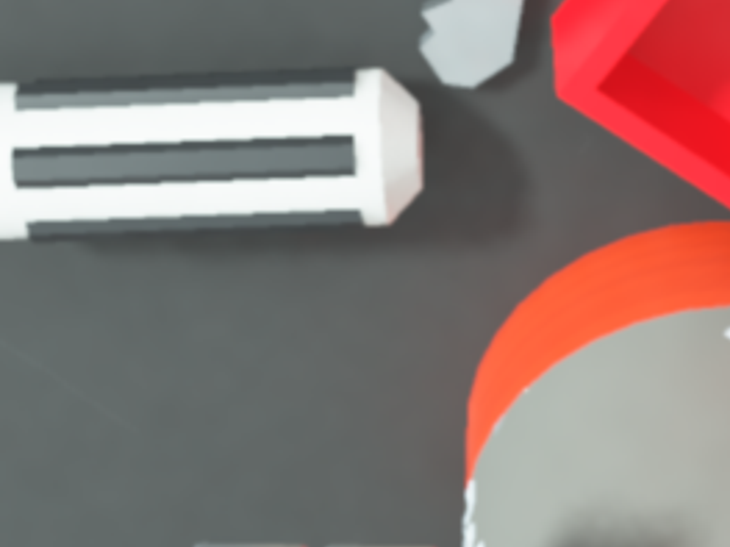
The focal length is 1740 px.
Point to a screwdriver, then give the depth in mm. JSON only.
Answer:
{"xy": [109, 156], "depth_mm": 151}

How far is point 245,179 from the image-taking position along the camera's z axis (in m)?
0.151

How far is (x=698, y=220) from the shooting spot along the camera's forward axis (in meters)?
0.166

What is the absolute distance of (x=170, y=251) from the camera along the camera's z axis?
172 millimetres

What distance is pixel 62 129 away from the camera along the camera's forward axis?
15.2 cm

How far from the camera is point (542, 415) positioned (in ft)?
0.504

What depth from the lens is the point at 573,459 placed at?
14.5 cm

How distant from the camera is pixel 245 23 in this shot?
15.9 cm
